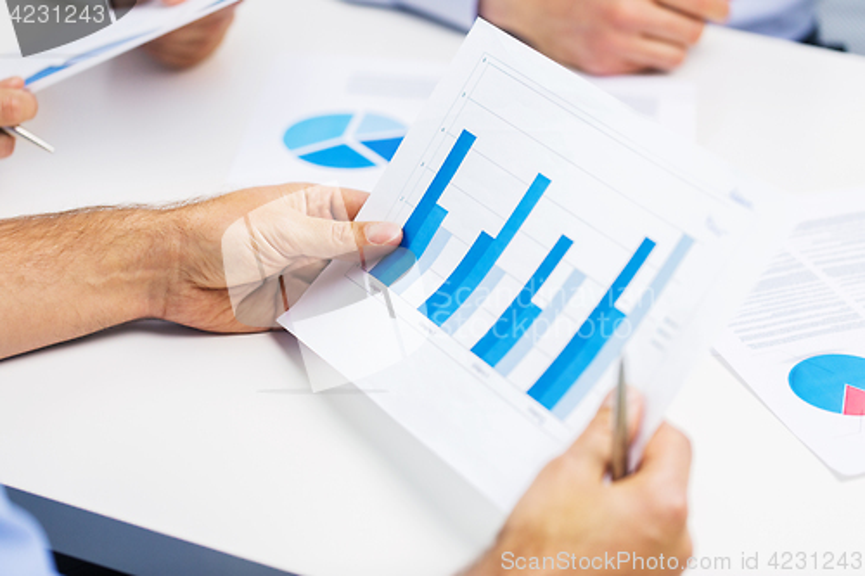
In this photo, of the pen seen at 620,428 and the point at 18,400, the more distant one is the point at 18,400.
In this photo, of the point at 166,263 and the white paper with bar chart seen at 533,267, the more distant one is the point at 166,263.
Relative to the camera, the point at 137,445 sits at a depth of 21.8 inches.
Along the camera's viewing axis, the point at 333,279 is 24.2 inches out.
